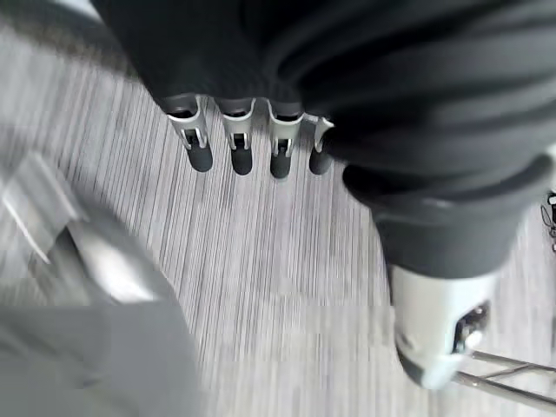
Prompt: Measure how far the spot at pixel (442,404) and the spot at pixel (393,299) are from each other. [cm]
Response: 124.3 centimeters

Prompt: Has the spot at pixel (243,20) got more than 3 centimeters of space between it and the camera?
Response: yes

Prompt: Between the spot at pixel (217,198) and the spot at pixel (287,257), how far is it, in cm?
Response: 23.3 centimeters

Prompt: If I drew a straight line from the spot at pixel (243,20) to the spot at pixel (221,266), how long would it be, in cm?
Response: 58.3 centimeters

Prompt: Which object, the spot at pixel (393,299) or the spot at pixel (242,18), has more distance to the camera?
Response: the spot at pixel (393,299)

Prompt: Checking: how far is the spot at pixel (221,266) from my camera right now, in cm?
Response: 61.3 centimeters

